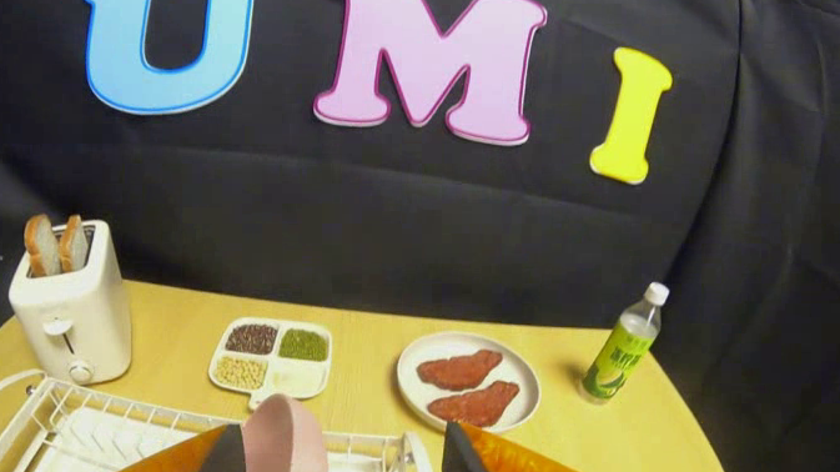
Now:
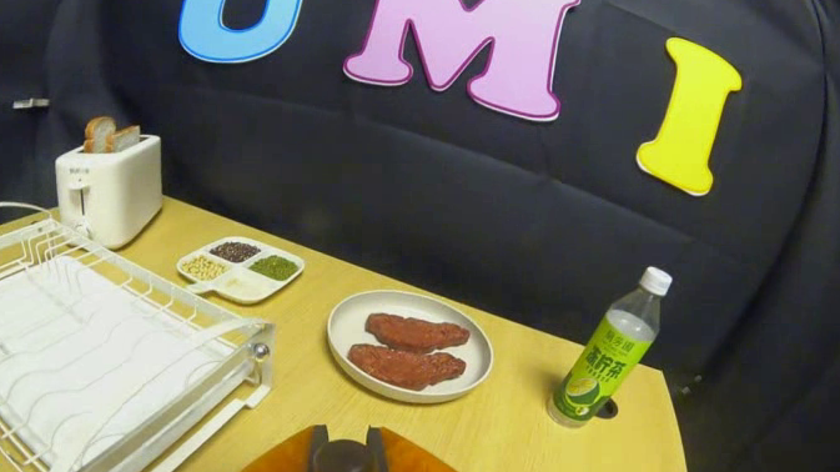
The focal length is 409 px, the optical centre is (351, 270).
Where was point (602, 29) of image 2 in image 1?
[562, 46]
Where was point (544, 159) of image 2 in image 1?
[515, 177]
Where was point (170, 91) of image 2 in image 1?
[85, 154]
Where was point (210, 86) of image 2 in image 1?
[141, 143]
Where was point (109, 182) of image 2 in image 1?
[94, 311]
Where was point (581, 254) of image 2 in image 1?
[550, 253]
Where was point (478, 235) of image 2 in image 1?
[464, 256]
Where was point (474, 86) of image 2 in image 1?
[453, 118]
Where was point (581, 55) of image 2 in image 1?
[545, 75]
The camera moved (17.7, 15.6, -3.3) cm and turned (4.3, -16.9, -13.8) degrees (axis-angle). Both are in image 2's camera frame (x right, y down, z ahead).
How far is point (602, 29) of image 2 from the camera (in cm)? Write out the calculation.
Same point in image 1: (562, 46)
Lens distortion: too large to triangulate
Estimated depth ≈ 43.2 cm
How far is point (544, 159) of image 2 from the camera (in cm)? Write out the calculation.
Same point in image 1: (515, 177)
Lens distortion: too large to triangulate
Estimated depth ≈ 55.4 cm
